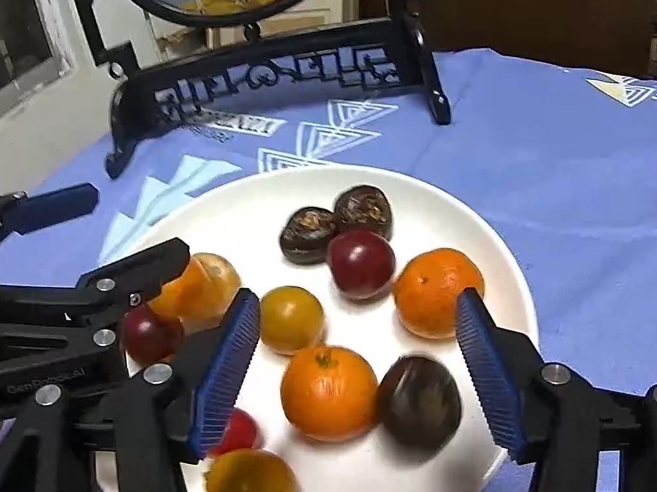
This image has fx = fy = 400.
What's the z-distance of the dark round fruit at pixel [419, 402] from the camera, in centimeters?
approximately 14.2 centimeters
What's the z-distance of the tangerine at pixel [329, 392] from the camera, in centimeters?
approximately 14.6 centimeters
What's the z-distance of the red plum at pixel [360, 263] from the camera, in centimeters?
approximately 20.7 centimeters
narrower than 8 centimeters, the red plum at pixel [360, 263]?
yes
